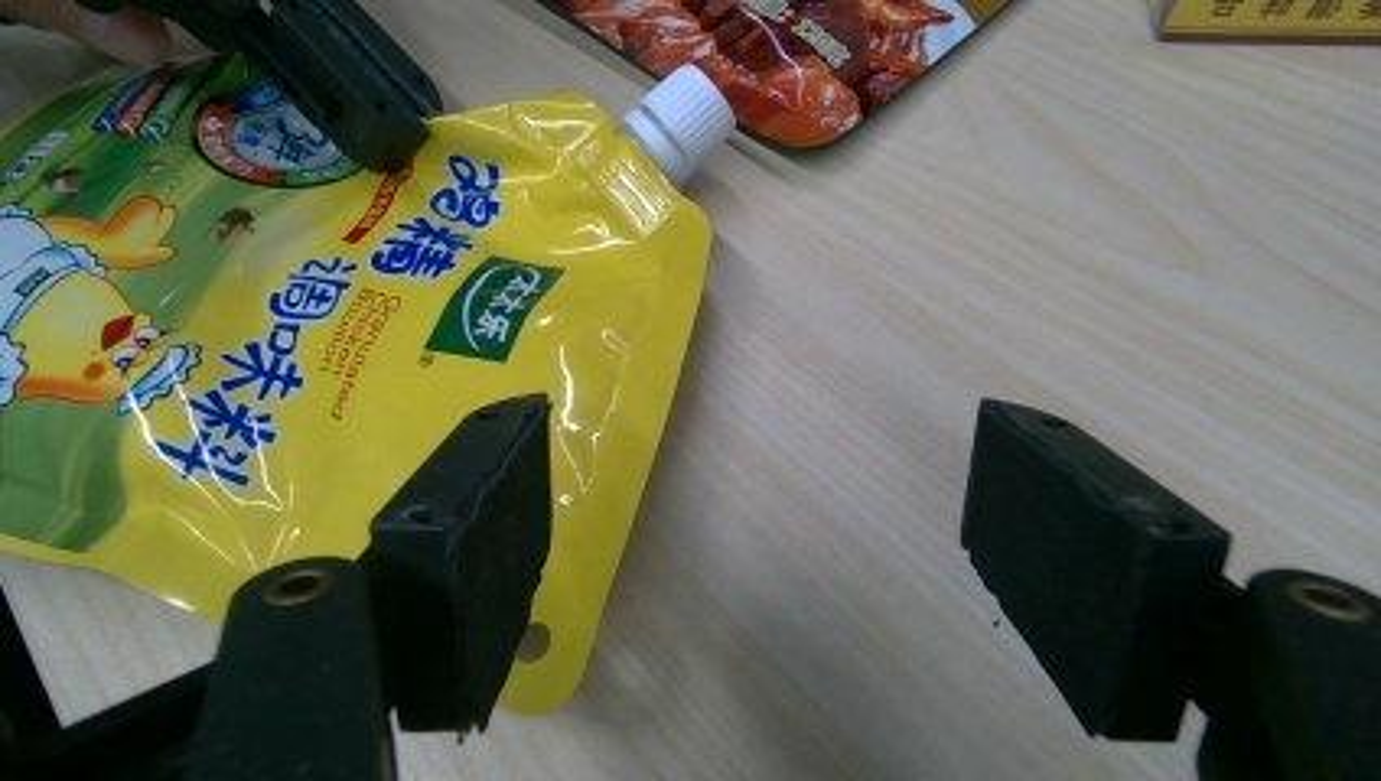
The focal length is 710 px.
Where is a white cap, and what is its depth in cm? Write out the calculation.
Position in the image: (679, 122)
Endpoints: (649, 153), (716, 86)
Size in pixels = √((716 − 649)² + (153 − 86)²) = 95 px
Physical size ≈ 2.3 cm
Depth = focal length × physical size / size in pixels = 710 × 2.3 / 95 = 17.2 cm
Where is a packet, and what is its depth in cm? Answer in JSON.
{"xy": [275, 304], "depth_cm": 16.0}
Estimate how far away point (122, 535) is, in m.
0.142
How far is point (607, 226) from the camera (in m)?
0.163
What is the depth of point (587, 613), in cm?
11.0
